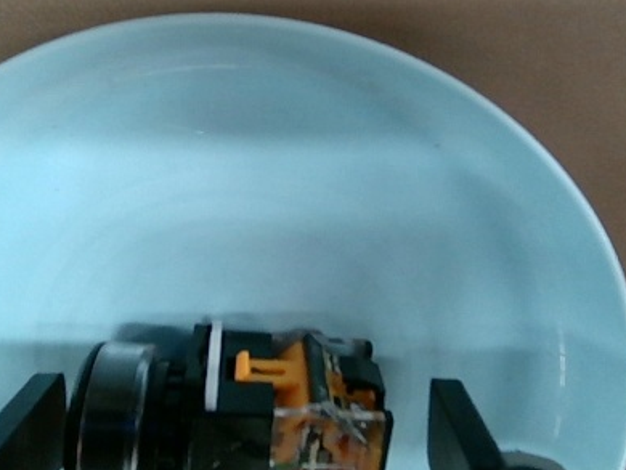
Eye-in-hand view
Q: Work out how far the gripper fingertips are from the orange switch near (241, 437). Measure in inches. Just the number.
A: 1.5
